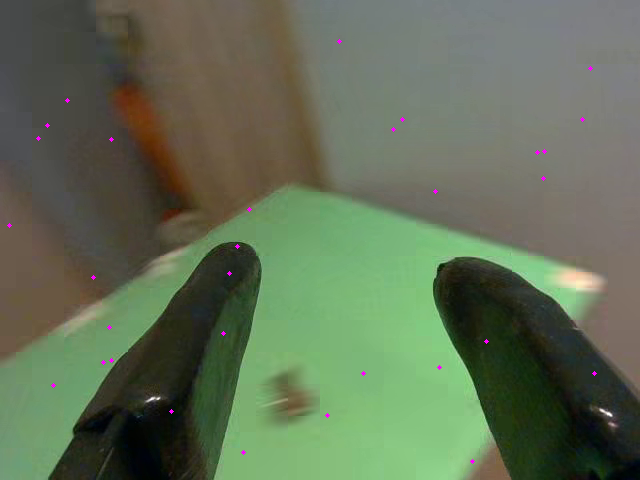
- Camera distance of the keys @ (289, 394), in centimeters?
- Roughly 30.8 cm
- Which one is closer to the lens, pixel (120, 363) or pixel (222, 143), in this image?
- Pixel (120, 363)
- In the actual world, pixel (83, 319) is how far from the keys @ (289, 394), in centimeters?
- Roughly 30.5 cm
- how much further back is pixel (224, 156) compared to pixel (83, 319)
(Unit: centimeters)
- Roughly 27.9 cm
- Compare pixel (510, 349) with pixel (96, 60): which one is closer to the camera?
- Pixel (510, 349)
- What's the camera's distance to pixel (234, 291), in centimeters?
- Roughly 7.9 cm
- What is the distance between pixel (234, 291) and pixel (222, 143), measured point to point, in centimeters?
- Roughly 70.7 cm
